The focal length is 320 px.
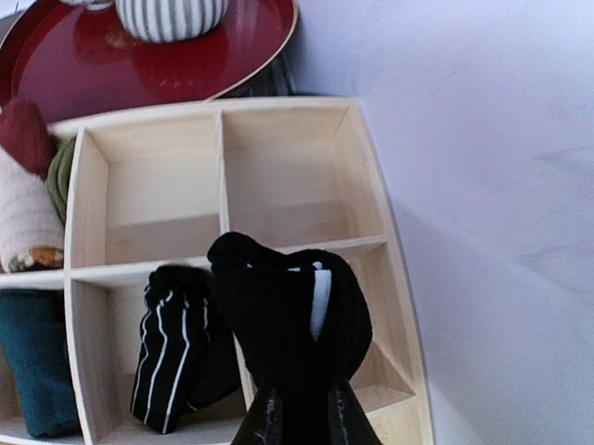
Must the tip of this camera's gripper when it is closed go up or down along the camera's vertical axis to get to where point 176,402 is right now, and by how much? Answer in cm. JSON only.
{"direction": "down", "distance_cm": 3.7}

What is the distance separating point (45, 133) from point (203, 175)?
0.354ft

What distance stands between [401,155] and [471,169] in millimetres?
52

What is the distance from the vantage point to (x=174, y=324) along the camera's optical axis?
0.441ft

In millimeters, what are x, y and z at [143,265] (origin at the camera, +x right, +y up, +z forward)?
(-74, -21, 133)

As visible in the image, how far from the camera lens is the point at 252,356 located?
0.285 ft

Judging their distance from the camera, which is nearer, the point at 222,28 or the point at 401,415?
the point at 401,415

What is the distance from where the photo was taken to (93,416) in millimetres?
109

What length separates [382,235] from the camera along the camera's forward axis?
6.49 inches

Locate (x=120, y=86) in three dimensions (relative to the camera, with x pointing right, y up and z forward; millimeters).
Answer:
(-150, 110, 215)

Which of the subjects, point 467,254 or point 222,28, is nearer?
point 467,254

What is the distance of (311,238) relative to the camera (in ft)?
0.668

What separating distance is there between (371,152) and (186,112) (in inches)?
4.34

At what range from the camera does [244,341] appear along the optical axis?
0.089 meters

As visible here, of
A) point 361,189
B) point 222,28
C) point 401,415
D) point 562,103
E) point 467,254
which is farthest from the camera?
point 222,28

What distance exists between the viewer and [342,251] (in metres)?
0.166

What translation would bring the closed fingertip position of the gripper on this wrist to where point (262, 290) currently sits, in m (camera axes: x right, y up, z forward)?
(-0.013, 0.034, -0.002)

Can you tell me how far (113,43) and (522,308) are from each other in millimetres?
355

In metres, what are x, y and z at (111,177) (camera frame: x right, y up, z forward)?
(-0.130, 0.029, 0.188)

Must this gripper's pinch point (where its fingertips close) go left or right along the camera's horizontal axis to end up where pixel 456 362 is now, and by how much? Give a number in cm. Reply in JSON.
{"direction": "right", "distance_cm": 7.0}

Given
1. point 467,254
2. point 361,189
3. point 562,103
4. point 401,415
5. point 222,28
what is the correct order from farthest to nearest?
point 222,28
point 361,189
point 401,415
point 467,254
point 562,103

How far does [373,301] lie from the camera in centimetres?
18.0

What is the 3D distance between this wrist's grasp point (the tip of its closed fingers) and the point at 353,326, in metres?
0.026

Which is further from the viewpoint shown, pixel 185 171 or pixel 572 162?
pixel 185 171

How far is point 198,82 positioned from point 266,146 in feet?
0.264

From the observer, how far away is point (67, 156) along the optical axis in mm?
140

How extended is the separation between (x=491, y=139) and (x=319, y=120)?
0.119 m
